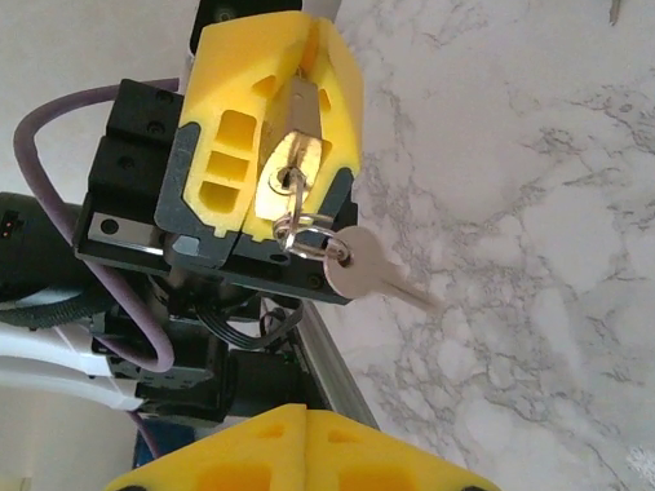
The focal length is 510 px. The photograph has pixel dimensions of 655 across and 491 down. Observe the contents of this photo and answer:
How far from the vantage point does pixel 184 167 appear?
137 millimetres

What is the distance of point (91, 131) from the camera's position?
0.622 metres

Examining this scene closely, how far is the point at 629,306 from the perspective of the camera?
0.207 m

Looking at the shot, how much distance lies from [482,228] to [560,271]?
0.203ft

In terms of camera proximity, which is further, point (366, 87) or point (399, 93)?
point (366, 87)

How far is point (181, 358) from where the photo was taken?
10.91 inches

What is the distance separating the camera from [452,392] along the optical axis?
0.958ft

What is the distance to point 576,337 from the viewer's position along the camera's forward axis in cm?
22.6

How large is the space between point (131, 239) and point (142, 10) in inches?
20.51

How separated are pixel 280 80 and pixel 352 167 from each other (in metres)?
0.032

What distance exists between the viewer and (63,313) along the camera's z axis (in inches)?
8.83

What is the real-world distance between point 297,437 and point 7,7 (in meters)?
0.656

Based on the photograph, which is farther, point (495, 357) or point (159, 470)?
point (495, 357)

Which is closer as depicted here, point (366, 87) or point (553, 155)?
point (553, 155)

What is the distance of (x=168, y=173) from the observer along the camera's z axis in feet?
0.454

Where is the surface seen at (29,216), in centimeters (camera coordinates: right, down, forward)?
(-13.6, -1.3, 22.3)

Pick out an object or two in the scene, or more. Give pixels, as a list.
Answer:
- spare key (374,277)

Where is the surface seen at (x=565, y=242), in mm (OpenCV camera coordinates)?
(110, -2, 241)
